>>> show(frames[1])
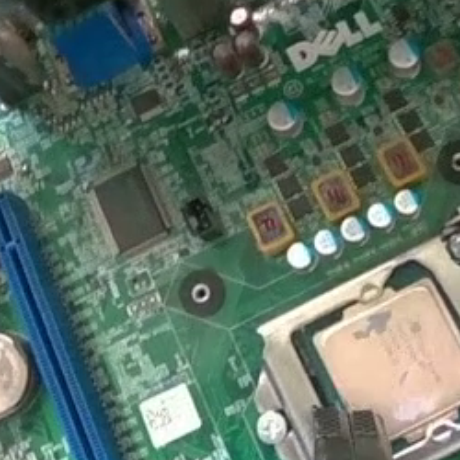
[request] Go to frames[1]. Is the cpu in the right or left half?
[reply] right
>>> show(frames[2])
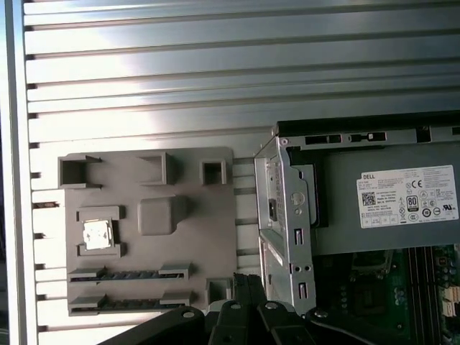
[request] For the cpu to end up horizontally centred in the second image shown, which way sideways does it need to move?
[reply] right
